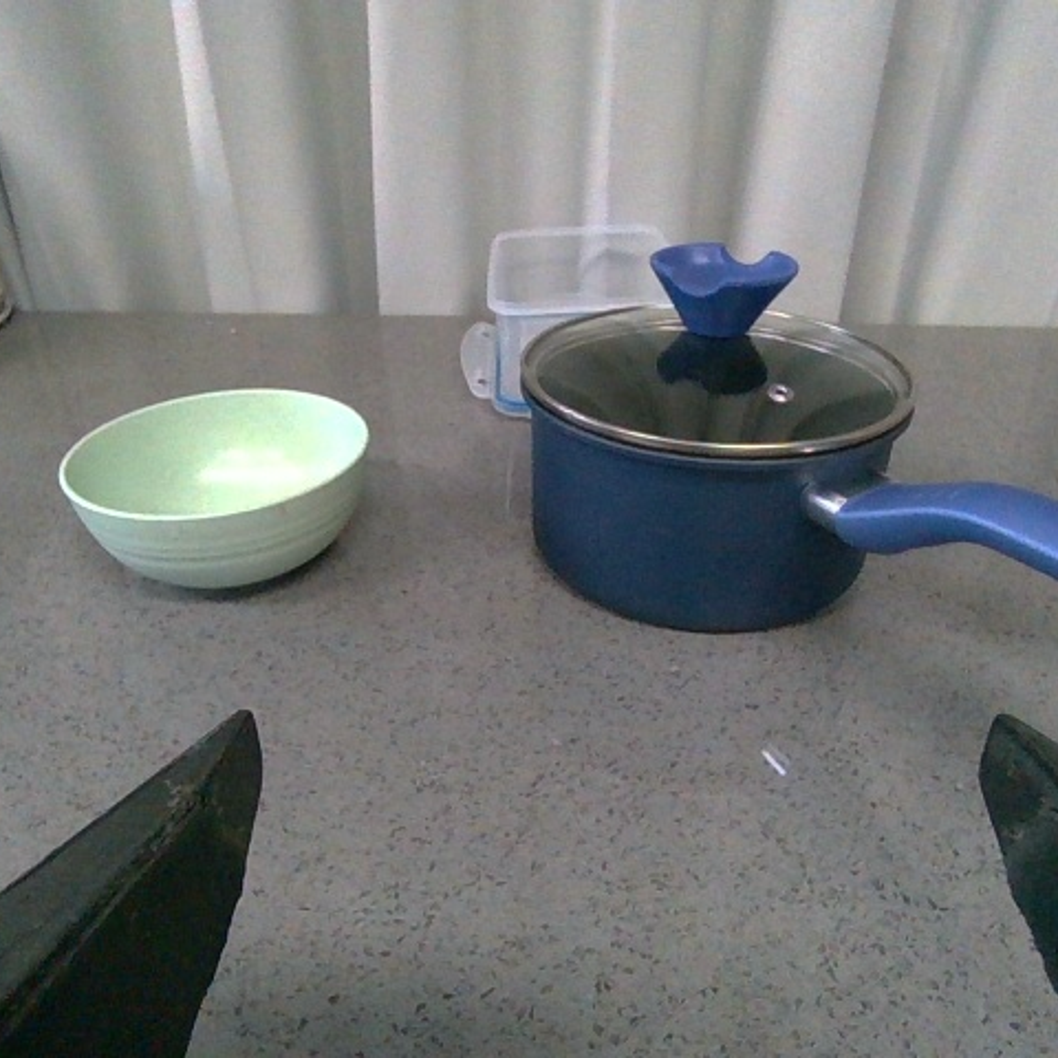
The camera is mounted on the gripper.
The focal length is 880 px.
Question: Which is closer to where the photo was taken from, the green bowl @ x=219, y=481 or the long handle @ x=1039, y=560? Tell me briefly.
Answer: Looks like the long handle.

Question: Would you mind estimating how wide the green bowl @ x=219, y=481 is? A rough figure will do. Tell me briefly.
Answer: 0.12 m, roughly.

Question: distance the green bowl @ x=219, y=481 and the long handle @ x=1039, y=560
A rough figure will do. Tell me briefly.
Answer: Best guess: 0.37 m.

